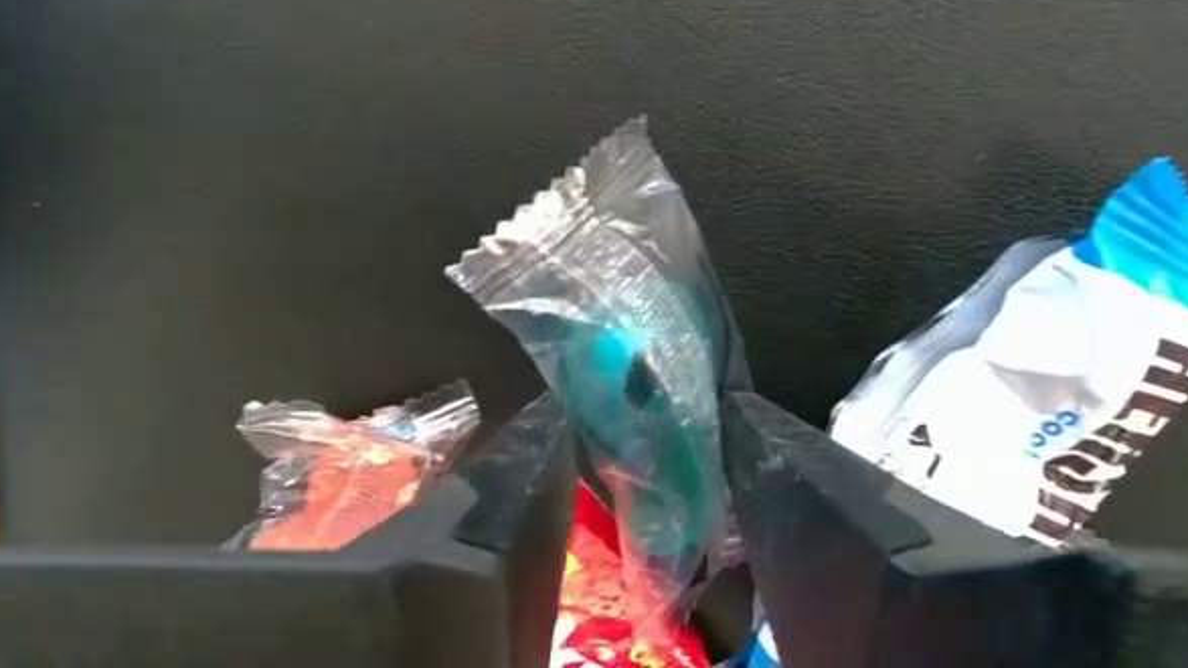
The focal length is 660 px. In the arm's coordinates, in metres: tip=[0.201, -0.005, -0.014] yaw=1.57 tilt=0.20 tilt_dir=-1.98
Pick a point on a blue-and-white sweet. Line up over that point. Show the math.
Blue-and-white sweet: at (1055, 415)
Going straight down, the gripper lands at: (664, 423)
Offset right in the image ≈ 0.050 m
Offset up in the image ≈ 0.013 m
Image right, in the arm's axes = (cos(yaw), sin(yaw)) = (cos(1.57), sin(1.57)) = (0.001, 1.000)
Image up, in the arm's axes = (-sin(yaw), cos(yaw)) = (-1.000, 0.001)
Move = offset right × image right + offset up × image up = 0.050 × (0.001, 1.000) + 0.013 × (-1.000, 0.001) = (-0.013, 0.050) m
Goal = tip + move = (0.201, -0.005) + (-0.013, 0.050) = (0.188, 0.045) m
Distance to move = √((-0.013)² + 0.050²) = 0.052 m
Lined up before the move (within 0.02 m)? 0.052 ≥ 0.02, so no
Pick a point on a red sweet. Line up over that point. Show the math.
Red sweet: at (347, 470)
Going straight down, the gripper lands at: (664, 423)
Offset right in the image ≈ -0.052 m
Offset up in the image ≈ -0.008 m
Image right, in the arm's axes = (cos(yaw), sin(yaw)) = (cos(1.57), sin(1.57)) = (0.001, 1.000)
Image up, in the arm's axes = (-sin(yaw), cos(yaw)) = (-1.000, 0.001)
Move = offset right × image right + offset up × image up = -0.052 × (0.001, 1.000) + (-0.008) × (-1.000, 0.001) = (0.008, -0.052) m
Goal = tip + move = (0.201, -0.005) + (0.008, -0.052) = (0.209, -0.057) m
Distance to move = √(0.008² + (-0.052)²) = 0.053 m
Lined up before the move (within 0.02 m)? 0.053 ≥ 0.02, so no
